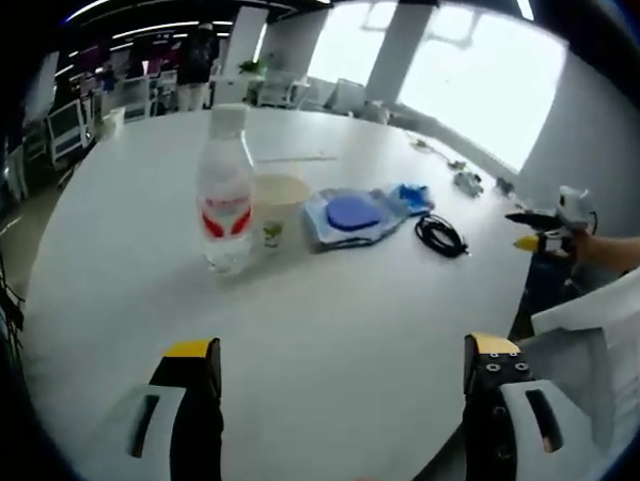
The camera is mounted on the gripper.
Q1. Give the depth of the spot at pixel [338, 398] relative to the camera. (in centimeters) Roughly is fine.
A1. 17 cm

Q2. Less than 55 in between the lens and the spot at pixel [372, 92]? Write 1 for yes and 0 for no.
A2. 0

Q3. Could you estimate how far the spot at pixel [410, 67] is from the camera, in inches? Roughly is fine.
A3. 81 in

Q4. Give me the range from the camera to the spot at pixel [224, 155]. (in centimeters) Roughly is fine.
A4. 16 cm

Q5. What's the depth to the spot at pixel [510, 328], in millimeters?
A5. 268 mm

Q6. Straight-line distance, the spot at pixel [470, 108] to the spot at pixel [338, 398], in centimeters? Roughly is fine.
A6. 269 cm

